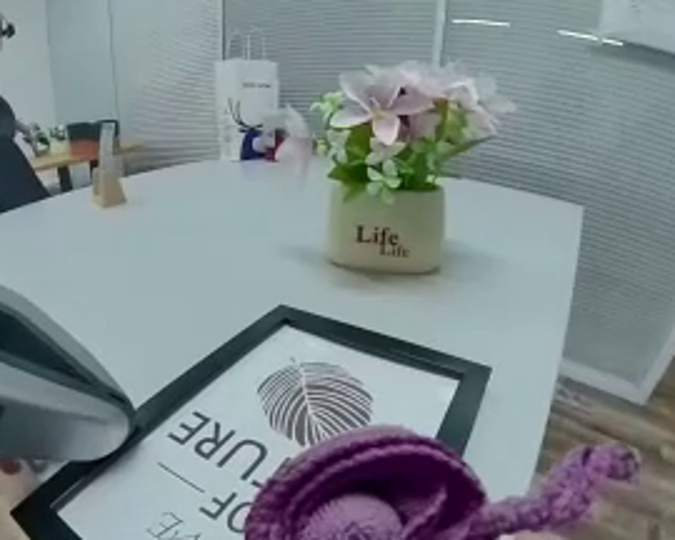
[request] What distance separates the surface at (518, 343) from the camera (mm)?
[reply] The surface at (518, 343) sits about 260 millimetres away.
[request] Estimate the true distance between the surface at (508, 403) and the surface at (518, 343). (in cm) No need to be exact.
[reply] Close to 7 centimetres.
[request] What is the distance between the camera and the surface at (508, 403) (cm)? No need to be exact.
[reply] It's 20 centimetres away.
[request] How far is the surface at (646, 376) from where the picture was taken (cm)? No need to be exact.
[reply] About 123 centimetres.
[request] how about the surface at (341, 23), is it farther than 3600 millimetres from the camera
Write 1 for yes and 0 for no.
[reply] 0
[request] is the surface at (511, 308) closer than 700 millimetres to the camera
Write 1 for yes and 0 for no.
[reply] 1
